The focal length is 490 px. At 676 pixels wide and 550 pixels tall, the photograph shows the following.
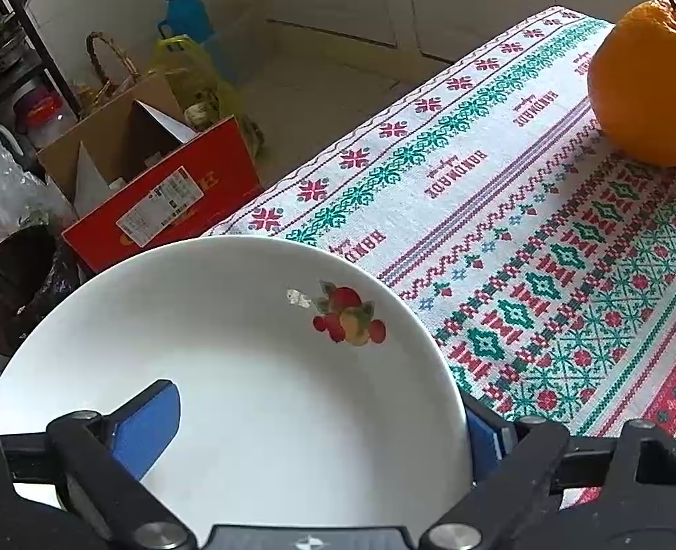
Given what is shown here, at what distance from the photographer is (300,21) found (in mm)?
1426

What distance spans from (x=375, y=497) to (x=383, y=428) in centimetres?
2.0

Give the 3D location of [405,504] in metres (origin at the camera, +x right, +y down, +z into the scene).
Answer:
(0.018, 0.060, 0.121)

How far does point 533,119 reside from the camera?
0.245 metres

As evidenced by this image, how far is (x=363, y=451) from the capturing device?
13.9cm

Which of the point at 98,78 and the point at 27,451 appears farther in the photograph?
the point at 98,78

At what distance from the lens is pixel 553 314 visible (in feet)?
0.582

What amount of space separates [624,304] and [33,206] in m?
1.078

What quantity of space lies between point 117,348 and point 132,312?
1.5 cm

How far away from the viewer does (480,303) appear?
187 mm

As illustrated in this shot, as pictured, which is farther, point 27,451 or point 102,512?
point 27,451

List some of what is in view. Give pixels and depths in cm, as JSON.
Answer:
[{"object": "red box", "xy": [166, 205], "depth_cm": 71.1}]

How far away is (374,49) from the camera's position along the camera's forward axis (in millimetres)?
1280

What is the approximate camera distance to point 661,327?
0.162 m

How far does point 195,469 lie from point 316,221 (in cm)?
12.5

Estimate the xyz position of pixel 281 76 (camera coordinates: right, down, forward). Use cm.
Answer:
(-17.0, -61.3, 145.4)

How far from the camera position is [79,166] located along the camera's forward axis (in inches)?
33.58

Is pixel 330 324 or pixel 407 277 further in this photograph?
pixel 407 277
